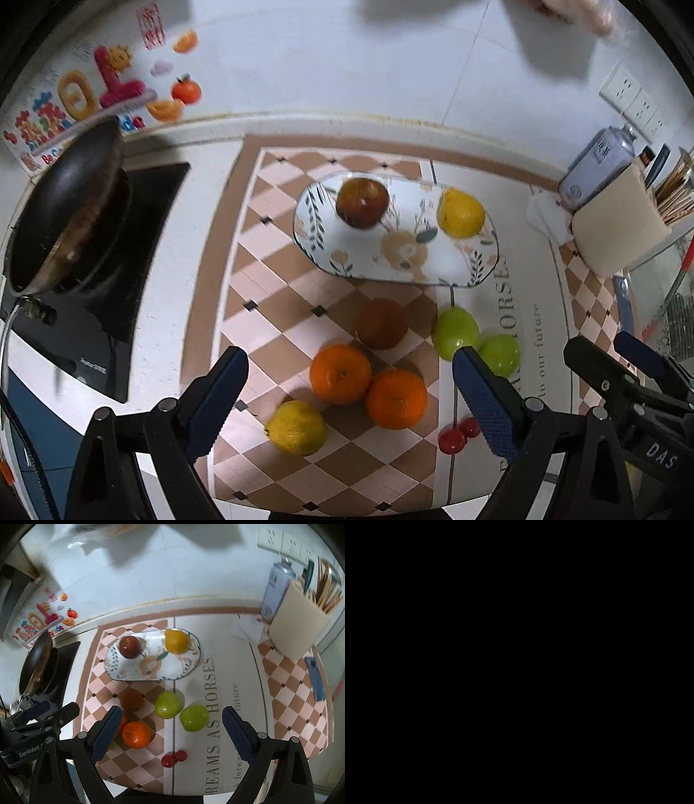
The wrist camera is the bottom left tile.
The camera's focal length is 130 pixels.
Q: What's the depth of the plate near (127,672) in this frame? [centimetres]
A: Estimated at 35.9 cm.
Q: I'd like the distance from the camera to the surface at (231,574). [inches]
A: Somewhere near 12.0 in.
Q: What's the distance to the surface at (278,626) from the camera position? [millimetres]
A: It's about 276 mm away.
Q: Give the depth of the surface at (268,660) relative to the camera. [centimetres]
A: Around 30.5 cm.
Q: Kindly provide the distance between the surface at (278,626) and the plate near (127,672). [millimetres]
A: I'd say 457 mm.
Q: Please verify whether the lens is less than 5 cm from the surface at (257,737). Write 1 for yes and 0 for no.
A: 0
